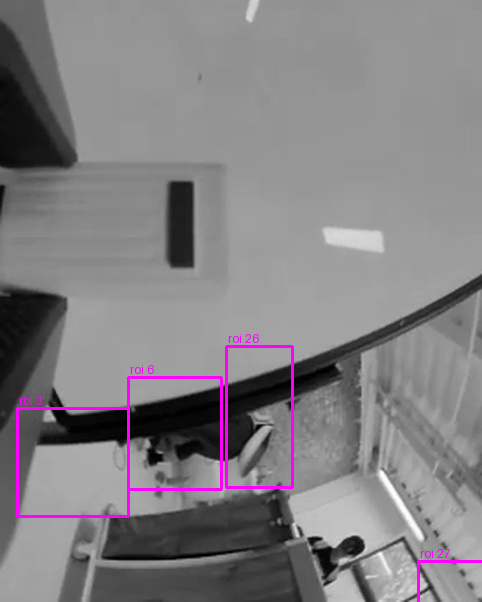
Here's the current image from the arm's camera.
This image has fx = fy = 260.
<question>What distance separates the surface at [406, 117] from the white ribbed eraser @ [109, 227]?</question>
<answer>roughly 32.1 cm</answer>
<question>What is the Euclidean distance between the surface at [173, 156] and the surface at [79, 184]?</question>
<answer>roughly 14.9 cm</answer>
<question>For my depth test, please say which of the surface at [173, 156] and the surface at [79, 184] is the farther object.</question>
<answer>the surface at [173, 156]</answer>
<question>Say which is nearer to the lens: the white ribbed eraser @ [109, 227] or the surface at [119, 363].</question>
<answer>the white ribbed eraser @ [109, 227]</answer>
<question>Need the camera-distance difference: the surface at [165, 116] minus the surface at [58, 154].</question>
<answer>roughly 11.8 cm</answer>
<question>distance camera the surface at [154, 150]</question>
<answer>roughly 20.1 cm</answer>
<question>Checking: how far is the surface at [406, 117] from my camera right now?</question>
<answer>roughly 22.5 cm</answer>
